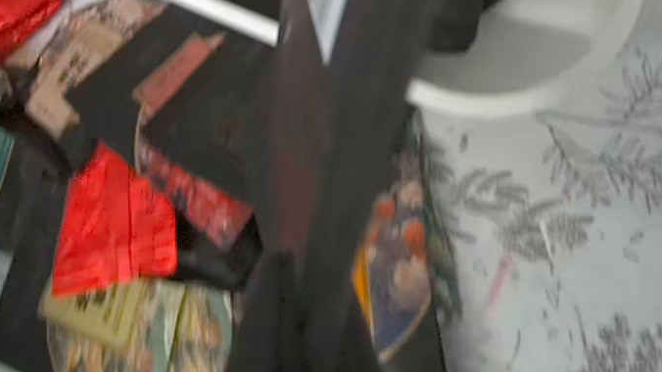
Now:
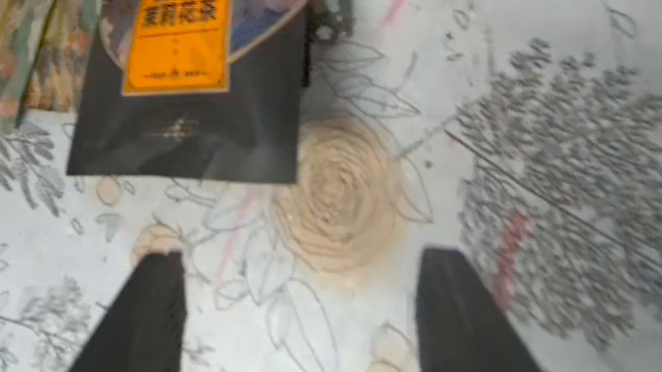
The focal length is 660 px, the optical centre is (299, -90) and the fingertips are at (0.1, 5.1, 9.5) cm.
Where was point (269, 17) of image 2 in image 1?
[404, 317]
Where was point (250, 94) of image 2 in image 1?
out of view
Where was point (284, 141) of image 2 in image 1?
out of view
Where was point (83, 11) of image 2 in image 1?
[212, 302]
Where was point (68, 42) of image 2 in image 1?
[200, 333]
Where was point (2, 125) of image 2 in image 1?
out of view
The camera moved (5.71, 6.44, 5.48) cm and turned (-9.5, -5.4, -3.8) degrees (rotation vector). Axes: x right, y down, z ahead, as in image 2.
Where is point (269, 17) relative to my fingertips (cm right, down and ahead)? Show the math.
In image 1: (404, 317)
Lens distortion: small, but non-square pixels can throw off triangulation
Depth by eye ≈ 18.0 cm
Right of the camera ≈ -0.8 cm
Down from the camera ≈ 2.7 cm
Offset = (right, down, depth) - fingertips = (-0.8, 2.7, 18.0) - (0.1, 5.1, 9.5) = (-0.9, -2.4, 8.5) cm
Between the fingers? no
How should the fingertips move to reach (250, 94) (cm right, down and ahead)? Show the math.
In image 1: out of view, so can't triangulate
Depth by eye ≈ 17.1 cm
Right of the camera ≈ -1.3 cm
Down from the camera ≈ 4.4 cm
Offset = (right, down, depth) - fingertips = (-1.3, 4.4, 17.1) - (0.1, 5.1, 9.5) = (-1.4, -0.7, 7.6) cm
Between the fingers? no
